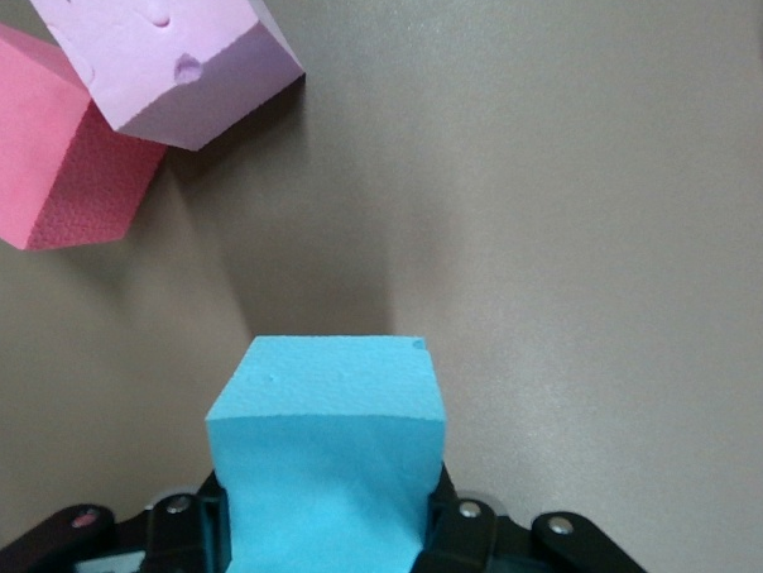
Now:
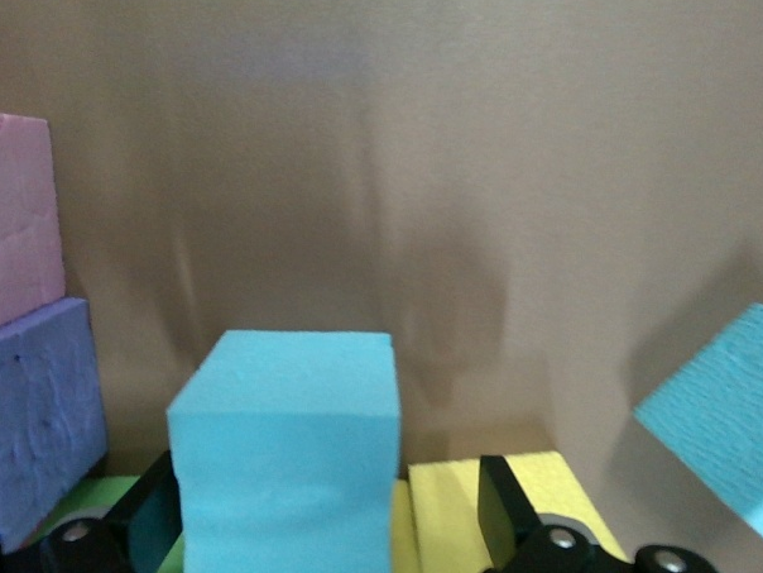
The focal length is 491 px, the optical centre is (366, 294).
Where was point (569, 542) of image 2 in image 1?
on the gripper
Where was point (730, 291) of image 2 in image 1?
out of view
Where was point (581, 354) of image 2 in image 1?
out of view
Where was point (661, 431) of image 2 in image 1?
out of view
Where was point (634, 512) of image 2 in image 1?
out of view
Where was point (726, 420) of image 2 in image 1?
out of view
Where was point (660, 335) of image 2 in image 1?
out of view
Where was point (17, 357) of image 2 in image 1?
out of view
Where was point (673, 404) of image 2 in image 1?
out of view
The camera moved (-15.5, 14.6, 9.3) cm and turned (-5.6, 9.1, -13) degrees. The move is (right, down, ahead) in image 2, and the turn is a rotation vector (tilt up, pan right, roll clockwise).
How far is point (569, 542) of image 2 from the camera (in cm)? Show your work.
In image 1: it moves with the camera, so can't triangulate
Depth by eye: about 10.2 cm
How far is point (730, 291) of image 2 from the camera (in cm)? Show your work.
In image 1: out of view, so can't triangulate
Depth by eye: about 17.2 cm
